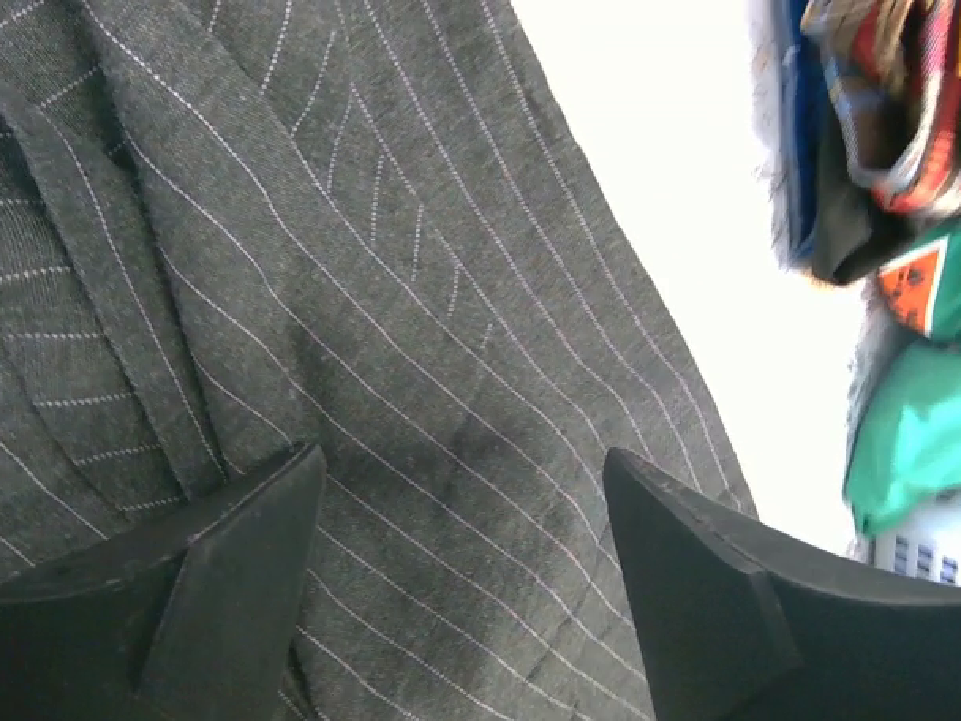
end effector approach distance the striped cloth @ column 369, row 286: 3.3 cm
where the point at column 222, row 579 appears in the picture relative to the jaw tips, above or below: below
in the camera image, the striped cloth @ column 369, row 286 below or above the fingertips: above
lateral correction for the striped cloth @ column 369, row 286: left: 2.3 cm
